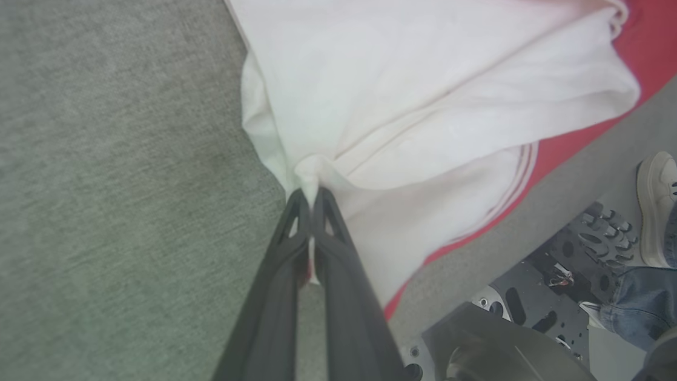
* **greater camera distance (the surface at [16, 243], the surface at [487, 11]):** The surface at [487, 11]
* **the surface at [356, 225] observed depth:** 11.9 centimetres
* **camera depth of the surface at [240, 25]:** 9.5 centimetres
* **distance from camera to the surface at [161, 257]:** 9.6 centimetres
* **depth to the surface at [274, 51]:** 9.8 centimetres
